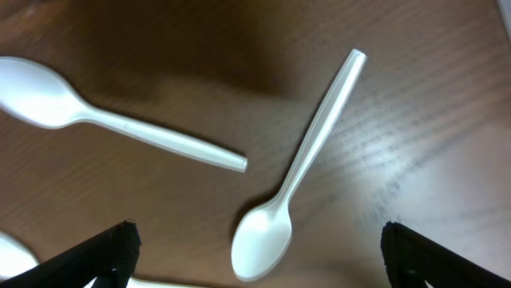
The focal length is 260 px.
[request] Compute the x-y correction (tool frame, no approach) needed to point the gripper at the spoon at (40, 98). Measure in millimeters.
[reply] Left: 131 millimeters; up: 28 millimeters.
[request] Is the spoon at (40, 98) still farther away than 40 millimeters along the line the tool tip is pointing?
[reply] Yes.
